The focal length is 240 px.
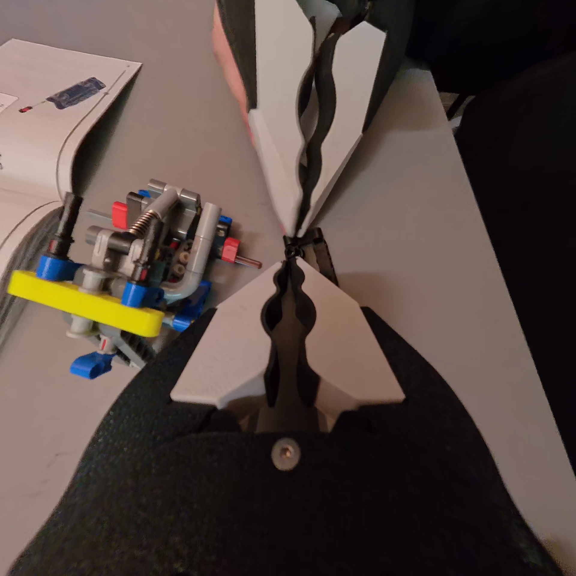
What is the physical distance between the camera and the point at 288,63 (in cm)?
10.5

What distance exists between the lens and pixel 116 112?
0.590 feet

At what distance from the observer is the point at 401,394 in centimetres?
6.6

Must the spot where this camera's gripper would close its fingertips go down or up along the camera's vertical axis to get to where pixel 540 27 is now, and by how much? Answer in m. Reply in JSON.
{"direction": "up", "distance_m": 0.169}

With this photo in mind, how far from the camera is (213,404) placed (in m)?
0.063

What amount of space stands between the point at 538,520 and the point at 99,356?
0.747 feet

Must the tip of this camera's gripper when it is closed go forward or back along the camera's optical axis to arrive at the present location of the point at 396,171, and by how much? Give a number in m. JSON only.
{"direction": "forward", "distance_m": 0.025}

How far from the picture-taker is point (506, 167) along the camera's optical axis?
6.46 inches

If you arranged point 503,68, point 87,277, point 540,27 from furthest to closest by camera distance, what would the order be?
point 503,68 → point 540,27 → point 87,277

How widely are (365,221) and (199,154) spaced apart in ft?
0.419

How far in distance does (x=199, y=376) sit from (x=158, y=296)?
0.144 ft

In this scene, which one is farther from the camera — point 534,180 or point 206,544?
point 534,180

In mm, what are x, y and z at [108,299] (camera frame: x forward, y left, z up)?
(85, 63, -4)

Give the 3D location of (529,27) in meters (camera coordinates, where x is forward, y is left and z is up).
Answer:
(0.172, -0.171, 0.185)

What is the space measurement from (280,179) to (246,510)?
0.127 metres

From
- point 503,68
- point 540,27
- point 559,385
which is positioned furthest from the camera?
point 503,68

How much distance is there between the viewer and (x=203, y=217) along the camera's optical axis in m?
0.109

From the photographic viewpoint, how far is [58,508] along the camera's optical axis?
48 millimetres

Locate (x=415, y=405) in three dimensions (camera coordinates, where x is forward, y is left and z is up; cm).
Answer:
(6.3, -3.3, -3.1)

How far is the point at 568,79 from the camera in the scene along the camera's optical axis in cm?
14.5

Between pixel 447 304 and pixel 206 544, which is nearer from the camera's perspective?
pixel 206 544

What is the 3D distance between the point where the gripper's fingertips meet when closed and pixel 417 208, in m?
0.102

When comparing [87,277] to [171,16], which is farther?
[171,16]

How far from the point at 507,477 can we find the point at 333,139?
201 mm

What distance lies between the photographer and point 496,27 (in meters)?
0.175

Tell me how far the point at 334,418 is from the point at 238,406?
0.029 metres

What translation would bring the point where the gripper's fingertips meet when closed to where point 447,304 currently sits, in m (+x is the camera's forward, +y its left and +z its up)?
(0.001, -0.101, -0.025)
